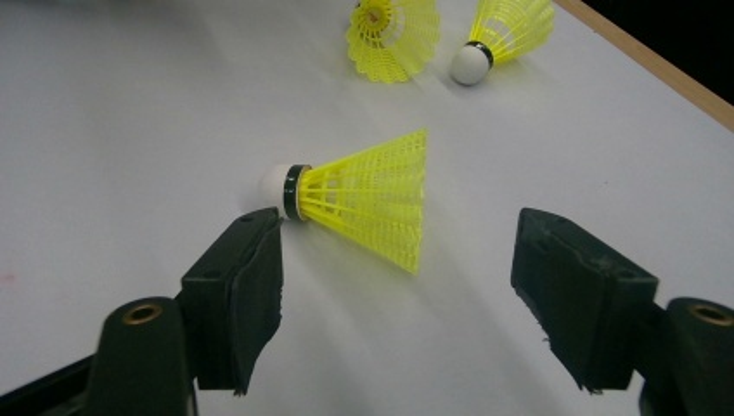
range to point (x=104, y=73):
23 cm
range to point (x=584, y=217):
23 cm
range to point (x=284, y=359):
15 cm
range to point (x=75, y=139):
19 cm
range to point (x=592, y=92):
31 cm
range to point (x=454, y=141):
24 cm
